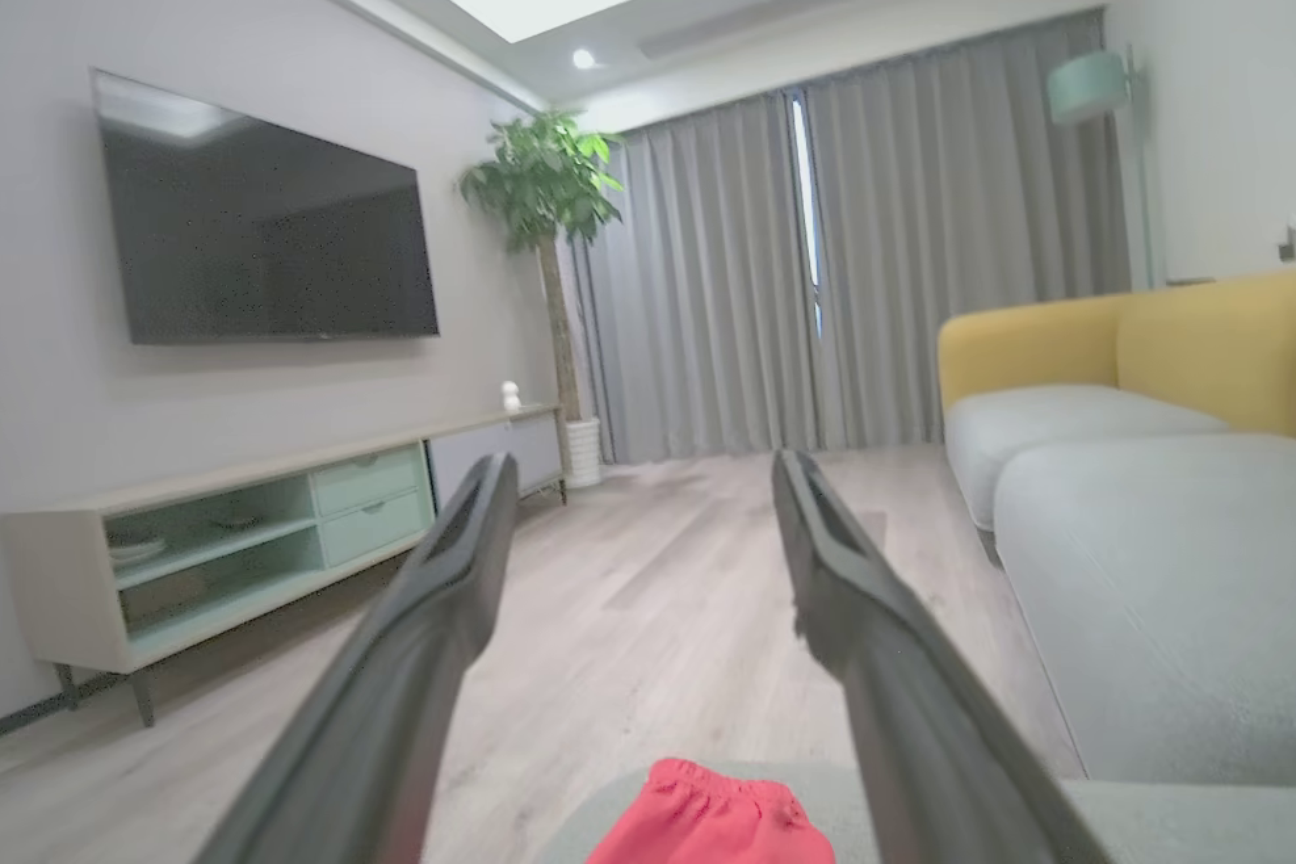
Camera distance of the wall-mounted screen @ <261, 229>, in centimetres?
Approximately 199.2 cm.

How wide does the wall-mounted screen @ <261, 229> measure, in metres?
Best guess: 0.716 m.

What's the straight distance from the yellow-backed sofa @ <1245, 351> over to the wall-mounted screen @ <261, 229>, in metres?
Somewhere around 2.689 m.

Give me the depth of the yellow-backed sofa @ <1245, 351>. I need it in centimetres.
Estimated at 144.2 cm.

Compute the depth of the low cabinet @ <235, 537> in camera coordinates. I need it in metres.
It's 1.673 m away.

